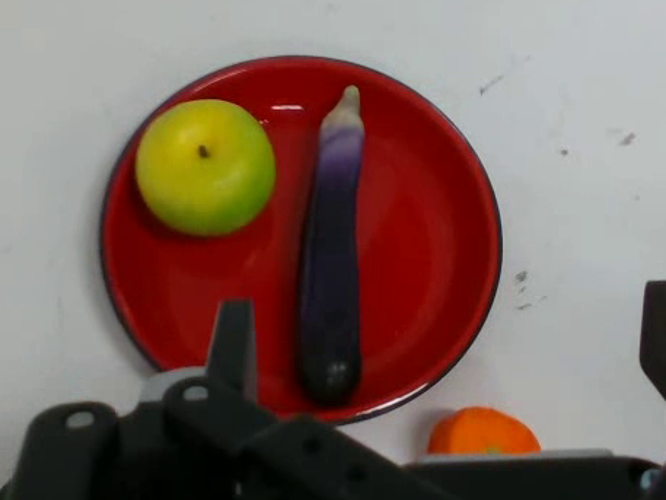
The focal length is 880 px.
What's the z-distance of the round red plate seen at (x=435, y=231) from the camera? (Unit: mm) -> 560 millimeters
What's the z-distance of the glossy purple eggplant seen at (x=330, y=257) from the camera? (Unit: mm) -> 508 millimeters
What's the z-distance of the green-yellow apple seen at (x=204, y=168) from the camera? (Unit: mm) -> 505 millimeters
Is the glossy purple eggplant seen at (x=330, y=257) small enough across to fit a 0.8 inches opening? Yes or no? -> no
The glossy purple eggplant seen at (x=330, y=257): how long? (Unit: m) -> 0.183 meters
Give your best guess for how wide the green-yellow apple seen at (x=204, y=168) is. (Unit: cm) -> 8.2 centimeters
